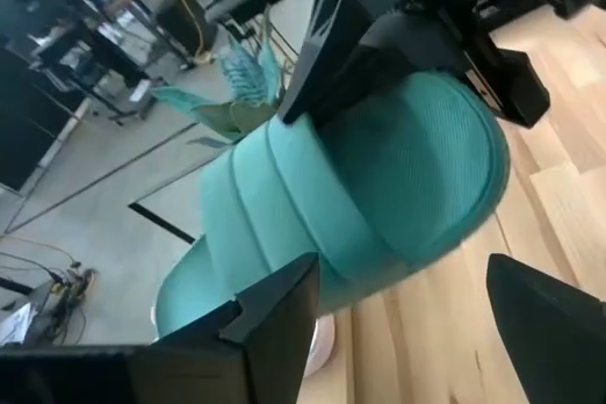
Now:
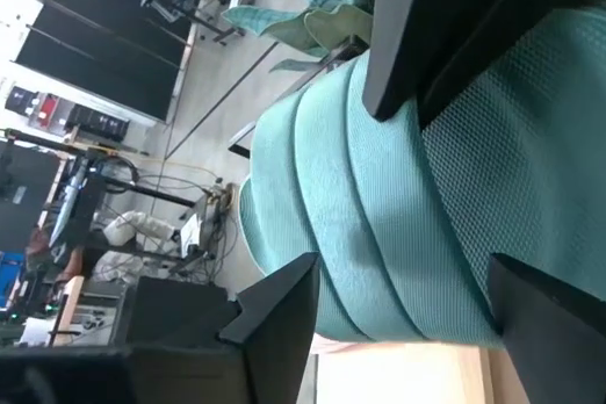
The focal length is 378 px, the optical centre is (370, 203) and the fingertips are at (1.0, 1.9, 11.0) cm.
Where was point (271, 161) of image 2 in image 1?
[215, 195]
